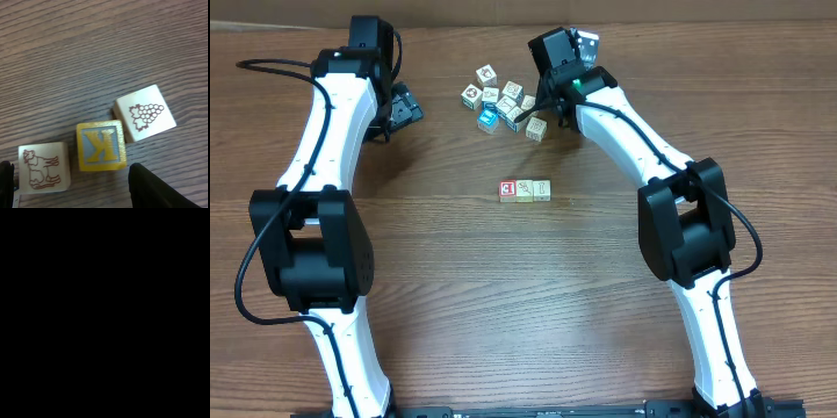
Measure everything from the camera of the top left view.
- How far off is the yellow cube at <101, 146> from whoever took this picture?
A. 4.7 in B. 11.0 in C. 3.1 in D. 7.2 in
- A. 4.7 in
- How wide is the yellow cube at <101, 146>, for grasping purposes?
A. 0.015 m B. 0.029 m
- B. 0.029 m
